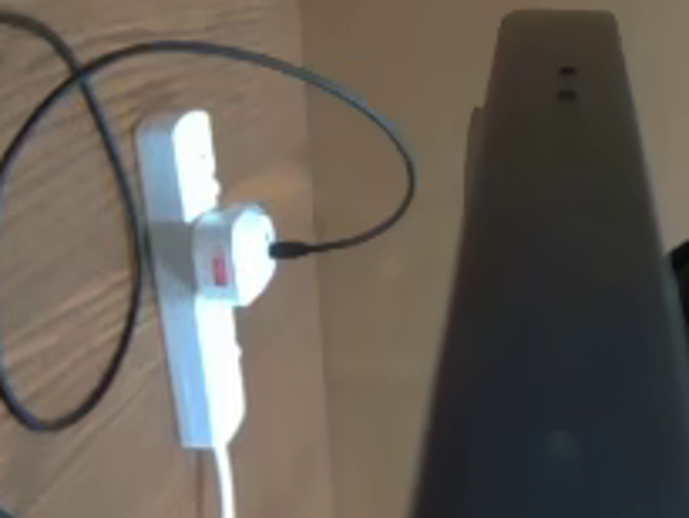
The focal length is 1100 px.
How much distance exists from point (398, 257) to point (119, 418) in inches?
16.94

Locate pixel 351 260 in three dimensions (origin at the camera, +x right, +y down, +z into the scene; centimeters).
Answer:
(0.9, 0.3, 100.3)

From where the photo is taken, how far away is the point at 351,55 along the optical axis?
3.140 feet

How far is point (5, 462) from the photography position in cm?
49.5

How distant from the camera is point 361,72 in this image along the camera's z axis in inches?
37.73

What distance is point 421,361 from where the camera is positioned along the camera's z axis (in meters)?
1.013

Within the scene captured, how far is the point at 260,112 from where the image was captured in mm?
848

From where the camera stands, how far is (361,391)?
1034 millimetres

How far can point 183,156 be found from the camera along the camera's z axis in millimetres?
639

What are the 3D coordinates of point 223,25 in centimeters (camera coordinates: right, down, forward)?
(-7.8, -15.6, 76.6)

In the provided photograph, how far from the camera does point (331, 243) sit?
100.0cm

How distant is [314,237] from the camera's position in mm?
999

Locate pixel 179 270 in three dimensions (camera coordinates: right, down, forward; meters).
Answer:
(-0.092, 0.008, 0.644)
